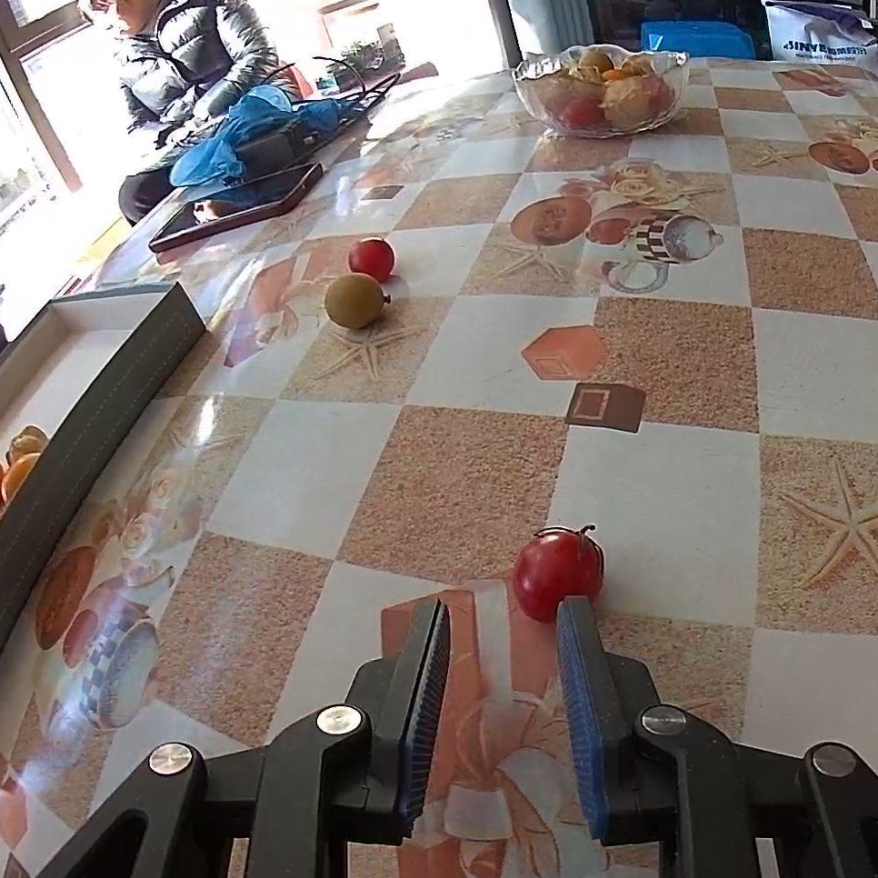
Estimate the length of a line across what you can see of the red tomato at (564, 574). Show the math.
Real span ≈ 2.3 cm
Opposite edges: (511, 577), (603, 573)
Span in pixels = √((603 - 511)² + (577 - 573)²) = 92 px
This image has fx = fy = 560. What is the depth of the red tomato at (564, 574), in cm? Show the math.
Distance = focal length × real span / span in pixels = 560 × 2.3 / 92 = 14.0 cm
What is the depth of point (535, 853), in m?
0.112
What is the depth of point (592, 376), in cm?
19.7
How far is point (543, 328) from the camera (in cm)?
21.8
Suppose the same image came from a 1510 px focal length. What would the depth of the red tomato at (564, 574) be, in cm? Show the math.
Distance = focal length × real span / span in pixels = 1510 × 2.3 / 92 = 37.7 cm
